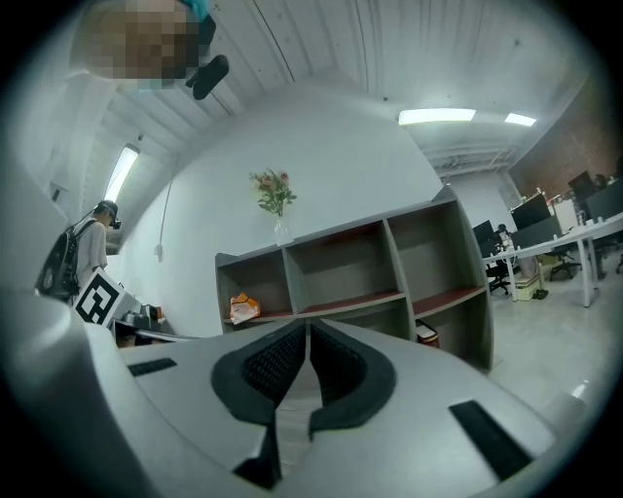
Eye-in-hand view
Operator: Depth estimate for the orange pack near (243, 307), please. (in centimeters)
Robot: Maybe 44.4 centimeters.
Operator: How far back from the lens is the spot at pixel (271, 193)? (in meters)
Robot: Around 0.493 meters.
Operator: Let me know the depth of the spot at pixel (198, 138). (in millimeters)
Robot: The camera is 1220 millimeters from the spot at pixel (198, 138).
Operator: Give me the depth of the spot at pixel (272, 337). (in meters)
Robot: Its depth is about 0.074 meters.
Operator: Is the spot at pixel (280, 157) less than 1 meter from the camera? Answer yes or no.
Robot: yes
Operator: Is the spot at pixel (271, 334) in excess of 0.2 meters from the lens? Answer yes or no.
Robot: no
